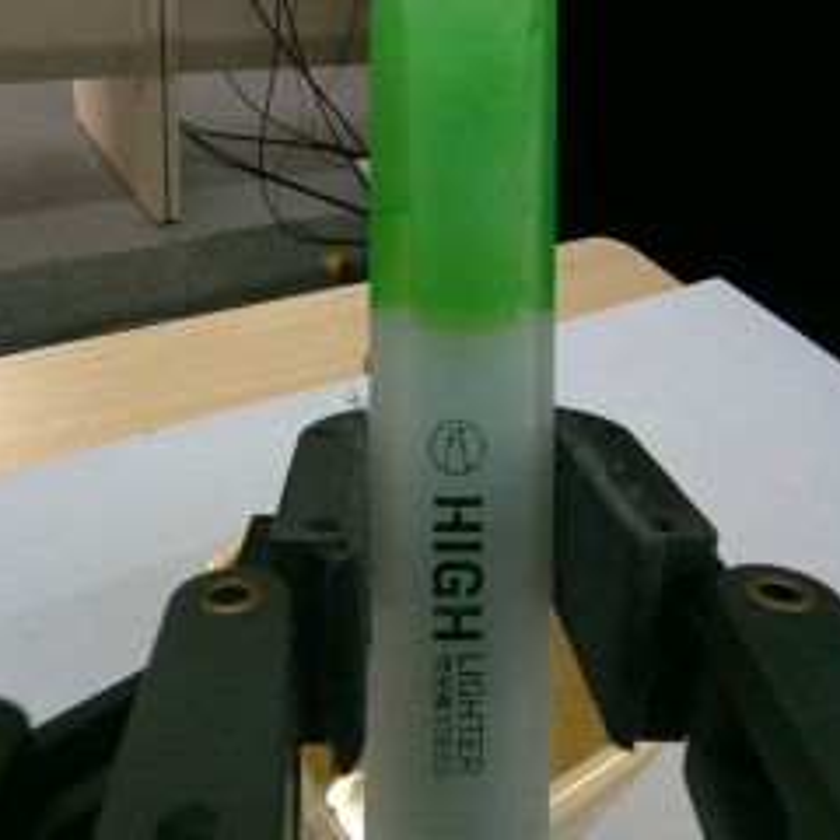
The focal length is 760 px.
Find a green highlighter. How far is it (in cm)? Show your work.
Position in the image: (463, 50)
Opposite edges: (368, 419), (550, 420)
Size in the image = √((550 - 368)² + (420 - 419)²) = 182 px
Real size ≈ 2.1 cm
Distance from the camera = focal length · real size / size in the image = 760 · 2.1 / 182 = 8.8 cm
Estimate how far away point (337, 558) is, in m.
0.071
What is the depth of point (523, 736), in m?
0.091
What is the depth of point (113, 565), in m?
0.286
